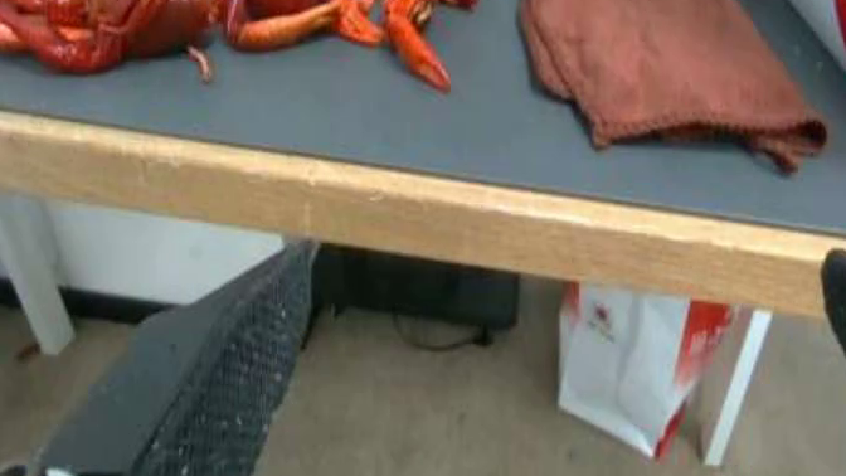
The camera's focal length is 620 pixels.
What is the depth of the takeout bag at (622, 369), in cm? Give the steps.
Real span ≈ 24.7 cm
Opposite edges: (560, 359), (696, 382)
Span in pixels = sqrt((696 - 560)^2 + (382 - 359)^2) = 138 px
Depth = focal length * real span / span in pixels = 620 * 24.7 / 138 = 111.0 cm
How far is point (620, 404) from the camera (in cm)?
113.5
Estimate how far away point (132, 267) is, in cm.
119.0
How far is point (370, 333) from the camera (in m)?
1.285
